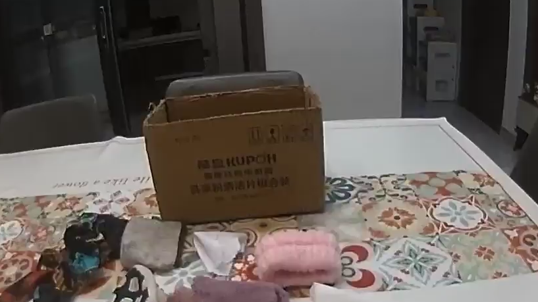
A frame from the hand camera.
the cardboard box seen at [242, 154] physical width - 9.0 in
the grey pouch z distance from camera - 19.2 in
point-to-point distance the grey pouch seen at [151, 243]–the cardboard box seen at [242, 154] - 6.4 in
